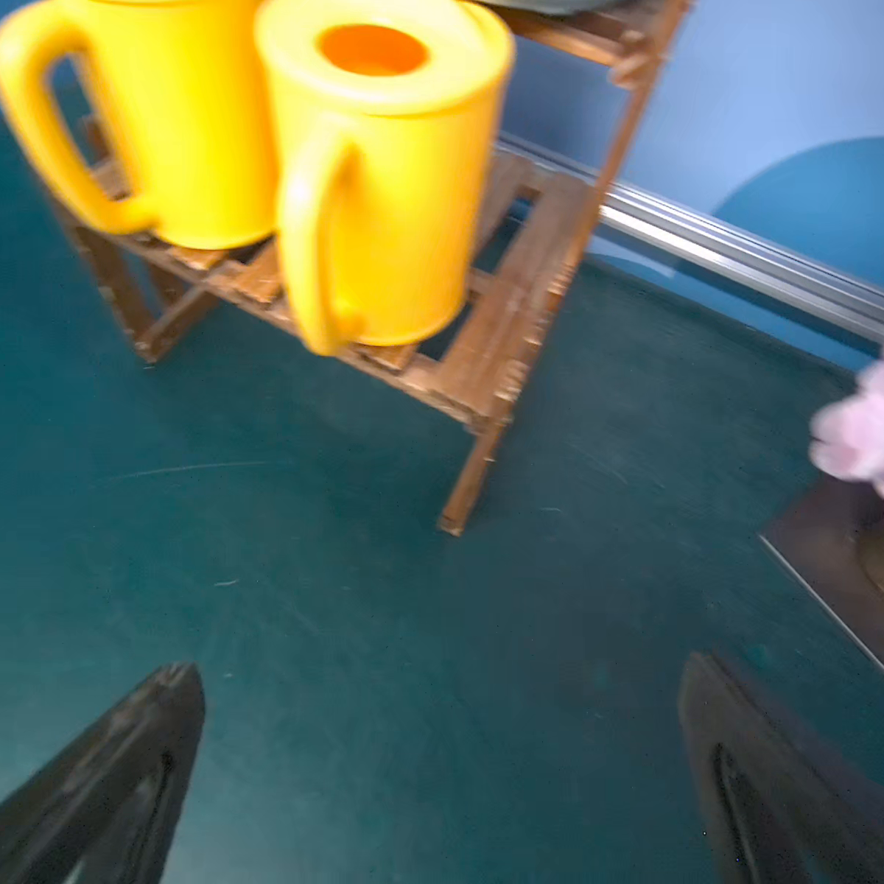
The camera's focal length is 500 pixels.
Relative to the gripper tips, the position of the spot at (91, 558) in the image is higher.
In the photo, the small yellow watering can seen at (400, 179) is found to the left of the gripper.
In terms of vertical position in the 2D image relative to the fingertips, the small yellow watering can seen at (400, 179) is further up.
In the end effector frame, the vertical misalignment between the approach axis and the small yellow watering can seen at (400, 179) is 80 millimetres up.
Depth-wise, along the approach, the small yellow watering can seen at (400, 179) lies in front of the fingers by 142 millimetres.
